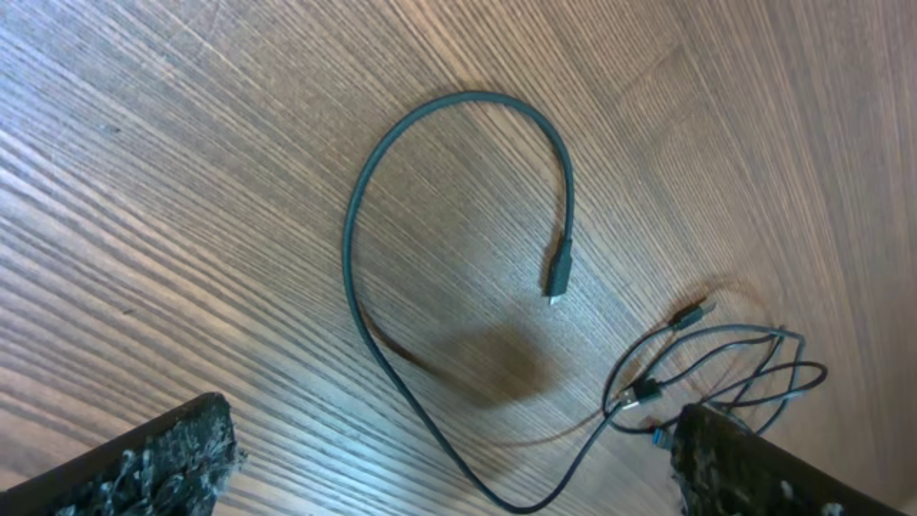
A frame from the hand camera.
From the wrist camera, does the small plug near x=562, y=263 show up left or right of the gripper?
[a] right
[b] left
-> [a]
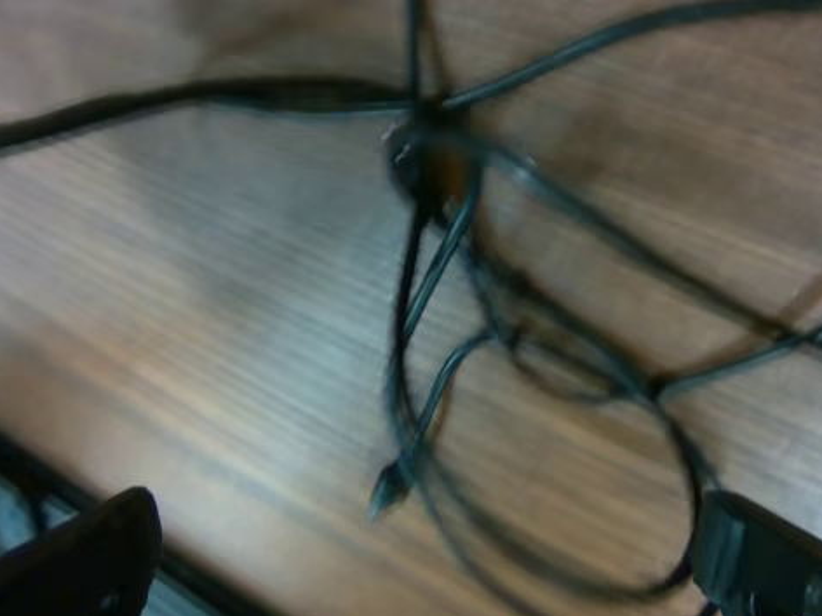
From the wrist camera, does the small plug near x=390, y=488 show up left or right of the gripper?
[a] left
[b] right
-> [a]
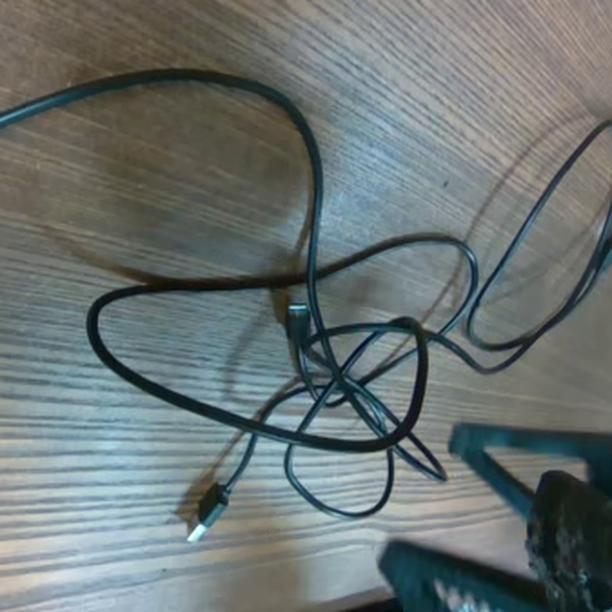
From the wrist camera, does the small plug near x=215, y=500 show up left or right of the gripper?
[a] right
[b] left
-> [b]
